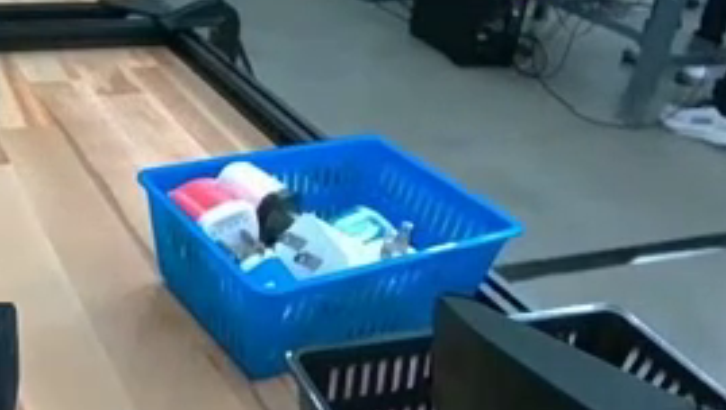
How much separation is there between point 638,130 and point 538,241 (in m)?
1.074

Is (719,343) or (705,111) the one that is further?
(705,111)

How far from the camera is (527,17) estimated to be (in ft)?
12.572

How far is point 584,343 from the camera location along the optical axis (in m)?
0.391

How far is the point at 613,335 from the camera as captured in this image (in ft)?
1.277

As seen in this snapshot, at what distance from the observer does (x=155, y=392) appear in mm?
367

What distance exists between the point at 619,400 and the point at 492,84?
138.80 inches

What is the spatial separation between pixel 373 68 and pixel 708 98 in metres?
1.206

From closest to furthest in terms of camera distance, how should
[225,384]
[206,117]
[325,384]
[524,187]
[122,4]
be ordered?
[325,384], [225,384], [206,117], [122,4], [524,187]

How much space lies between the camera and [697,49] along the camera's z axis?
3.656 meters

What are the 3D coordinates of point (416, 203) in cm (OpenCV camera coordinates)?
(2.5, -0.1, 47.4)

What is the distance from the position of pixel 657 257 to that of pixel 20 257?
7.446ft

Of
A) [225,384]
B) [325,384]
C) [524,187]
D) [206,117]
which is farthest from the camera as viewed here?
[524,187]

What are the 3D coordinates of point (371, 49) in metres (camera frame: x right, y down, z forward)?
(0.017, -0.635, 3.703)

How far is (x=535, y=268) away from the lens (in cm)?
231.5

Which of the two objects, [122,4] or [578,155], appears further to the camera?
[578,155]

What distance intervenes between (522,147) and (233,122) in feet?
8.010

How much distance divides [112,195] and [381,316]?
0.650ft

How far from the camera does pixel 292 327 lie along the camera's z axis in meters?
0.375

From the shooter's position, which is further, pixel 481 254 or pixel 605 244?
pixel 605 244

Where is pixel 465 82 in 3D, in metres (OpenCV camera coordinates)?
(0.369, -0.469, 3.532)

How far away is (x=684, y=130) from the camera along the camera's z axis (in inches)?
131.22

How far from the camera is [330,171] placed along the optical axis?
0.491 meters
